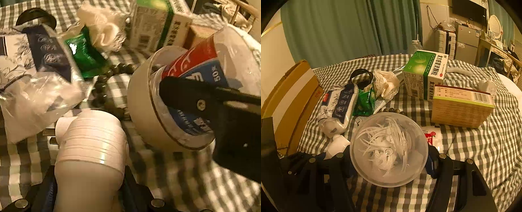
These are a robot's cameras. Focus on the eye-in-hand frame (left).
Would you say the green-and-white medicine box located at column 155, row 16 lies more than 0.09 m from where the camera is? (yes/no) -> yes
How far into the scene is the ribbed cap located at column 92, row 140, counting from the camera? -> Around 0.093 m.
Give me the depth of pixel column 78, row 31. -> It's about 0.206 m away.
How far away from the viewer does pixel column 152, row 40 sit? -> Close to 0.244 m.
